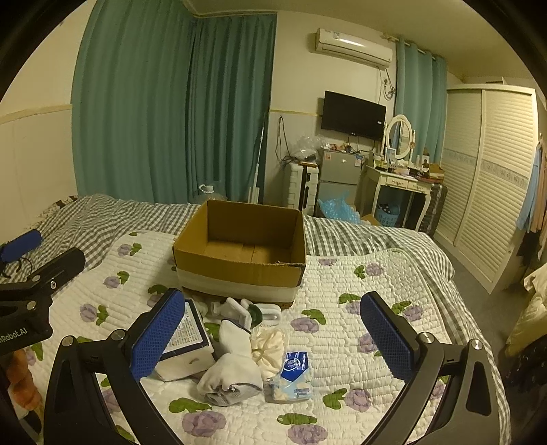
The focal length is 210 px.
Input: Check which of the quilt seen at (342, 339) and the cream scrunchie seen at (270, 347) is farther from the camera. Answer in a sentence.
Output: When the quilt seen at (342, 339) and the cream scrunchie seen at (270, 347) are compared by camera distance, the farther is the quilt.
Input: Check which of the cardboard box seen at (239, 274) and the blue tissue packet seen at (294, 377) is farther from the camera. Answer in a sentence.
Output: When the cardboard box seen at (239, 274) and the blue tissue packet seen at (294, 377) are compared by camera distance, the farther is the cardboard box.
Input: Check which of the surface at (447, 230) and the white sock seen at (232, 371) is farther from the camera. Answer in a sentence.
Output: When the surface at (447, 230) and the white sock seen at (232, 371) are compared by camera distance, the farther is the surface at (447, 230).
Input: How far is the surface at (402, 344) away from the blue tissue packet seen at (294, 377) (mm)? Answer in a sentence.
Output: The vector from the surface at (402, 344) to the blue tissue packet seen at (294, 377) has a length of 233 millimeters.
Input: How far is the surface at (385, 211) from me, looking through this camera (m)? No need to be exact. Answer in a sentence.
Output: The estimated depth of the surface at (385, 211) from the camera is 2.04 meters.
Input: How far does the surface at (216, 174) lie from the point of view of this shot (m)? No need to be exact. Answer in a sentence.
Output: Seen from the camera, the surface at (216, 174) lies at a depth of 2.27 meters.
